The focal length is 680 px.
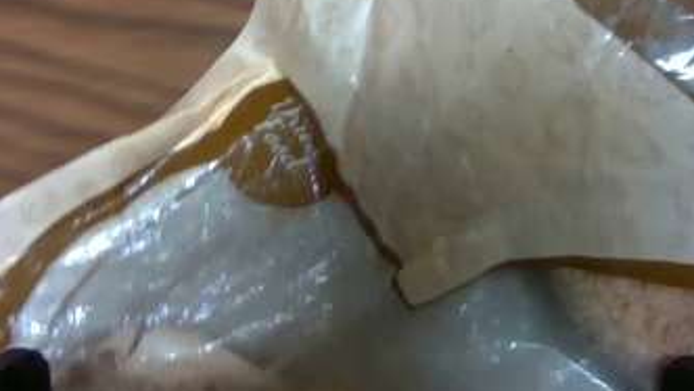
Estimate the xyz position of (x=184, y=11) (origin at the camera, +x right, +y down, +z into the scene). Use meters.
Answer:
(-0.031, -0.035, 0.127)

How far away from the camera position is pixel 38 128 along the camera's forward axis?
0.130m

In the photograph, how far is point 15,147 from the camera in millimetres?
130

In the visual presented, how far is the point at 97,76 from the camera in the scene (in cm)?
12.9

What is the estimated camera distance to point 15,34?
13.1 cm

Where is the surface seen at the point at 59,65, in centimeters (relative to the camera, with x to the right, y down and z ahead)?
(-5.5, -2.5, 13.0)

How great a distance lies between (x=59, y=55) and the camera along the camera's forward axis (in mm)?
130

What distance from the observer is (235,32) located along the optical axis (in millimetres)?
125

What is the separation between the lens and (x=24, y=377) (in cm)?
9.0

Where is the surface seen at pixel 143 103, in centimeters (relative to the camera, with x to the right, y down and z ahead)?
(-3.8, -1.7, 12.7)

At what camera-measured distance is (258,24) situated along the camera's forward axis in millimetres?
121

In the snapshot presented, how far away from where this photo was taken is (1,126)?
0.429 feet
